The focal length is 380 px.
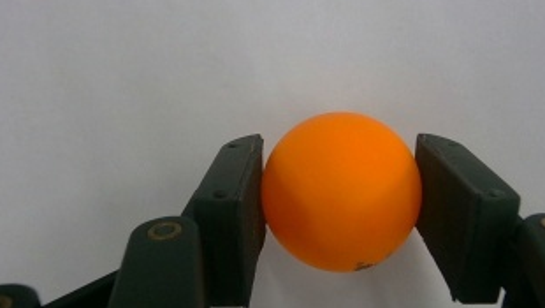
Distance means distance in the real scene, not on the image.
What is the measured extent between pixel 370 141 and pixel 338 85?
4.6cm

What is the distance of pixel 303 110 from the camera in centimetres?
13.4

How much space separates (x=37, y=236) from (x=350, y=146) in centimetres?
11.4

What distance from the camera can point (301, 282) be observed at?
4.90 inches

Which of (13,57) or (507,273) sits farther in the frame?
(13,57)

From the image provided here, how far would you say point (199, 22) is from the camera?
14.4cm

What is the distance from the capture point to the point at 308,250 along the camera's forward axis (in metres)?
0.092

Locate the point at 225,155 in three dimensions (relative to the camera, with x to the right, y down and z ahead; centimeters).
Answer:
(-1.1, 0.1, 9.8)

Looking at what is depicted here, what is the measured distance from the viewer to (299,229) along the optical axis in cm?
9.1

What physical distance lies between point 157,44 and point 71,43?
1.26 inches

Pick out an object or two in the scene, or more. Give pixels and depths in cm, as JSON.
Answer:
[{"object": "orange ball", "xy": [341, 190], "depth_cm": 8.7}]

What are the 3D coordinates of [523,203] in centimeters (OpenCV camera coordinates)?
(8.4, 1.6, 11.9)

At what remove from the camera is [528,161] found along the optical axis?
0.121m

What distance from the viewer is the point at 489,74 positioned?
0.417 ft

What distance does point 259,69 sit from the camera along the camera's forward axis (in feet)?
0.453

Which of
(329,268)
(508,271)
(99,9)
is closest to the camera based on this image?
(508,271)

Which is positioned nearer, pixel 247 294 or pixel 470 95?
pixel 247 294
